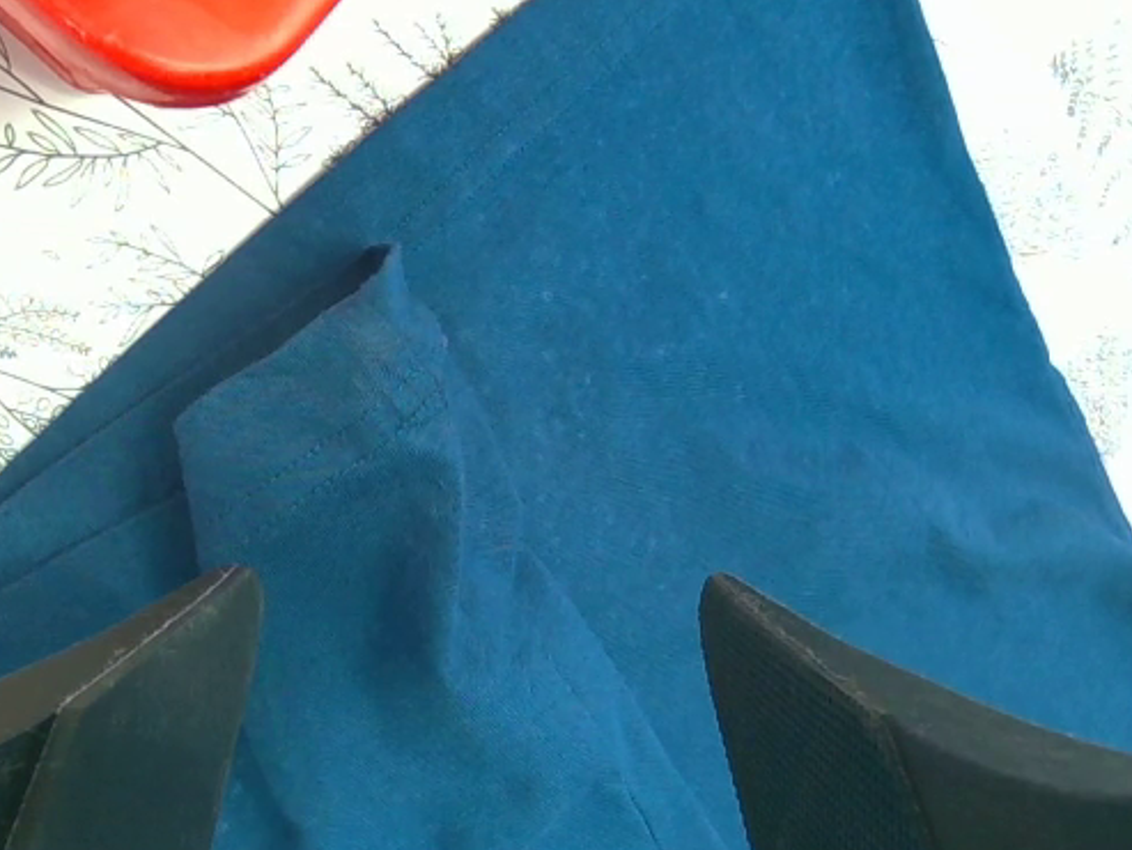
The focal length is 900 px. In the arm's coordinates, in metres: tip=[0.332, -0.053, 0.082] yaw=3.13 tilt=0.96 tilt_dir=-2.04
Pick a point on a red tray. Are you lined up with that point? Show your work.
Red tray: at (159, 14)
Where the gripper would land if lowered straight down: (382, 567)
Gap right in the picture: about -0.052 m
Gap up in the picture: about 0.075 m
Picture right, in the arm's axes = (cos(yaw), sin(yaw)) = (cos(3.13), sin(3.13)) = (-1.000, 0.012)
Picture up, in the arm's axes = (-sin(yaw), cos(yaw)) = (-0.012, -1.000)
Move = gap right * picture right + gap up * picture up = -0.052 * (-1.000, 0.012) + 0.075 * (-0.012, -1.000) = (0.051, -0.076) m
New position = tip + move = (0.332, -0.053) + (0.051, -0.076) = (0.383, -0.129) m
Distance to move = sqrt(0.051^2 + (-0.076)^2) = 0.092 m
Lined up (within 0.02 m)? 0.092 >= 0.02, so no
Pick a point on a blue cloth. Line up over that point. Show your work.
Blue cloth: at (653, 313)
Where the gripper would land if lowered straight down: (382, 567)
Gap right in the picture: about 0.088 m
Gap up in the picture: about 0.059 m
Picture right, in the arm's axes = (cos(yaw), sin(yaw)) = (cos(3.13), sin(3.13)) = (-1.000, 0.012)
Picture up, in the arm's axes = (-sin(yaw), cos(yaw)) = (-0.012, -1.000)
Move = gap right * picture right + gap up * picture up = 0.088 * (-1.000, 0.012) + 0.059 * (-0.012, -1.000) = (-0.089, -0.058) m
New position = tip + move = (0.332, -0.053) + (-0.089, -0.058) = (0.243, -0.111) m
Distance to move = sqrt((-0.089)^2 + (-0.058)^2) = 0.106 m
Already lined up (within 0.02 m)? 0.106 >= 0.02, so no
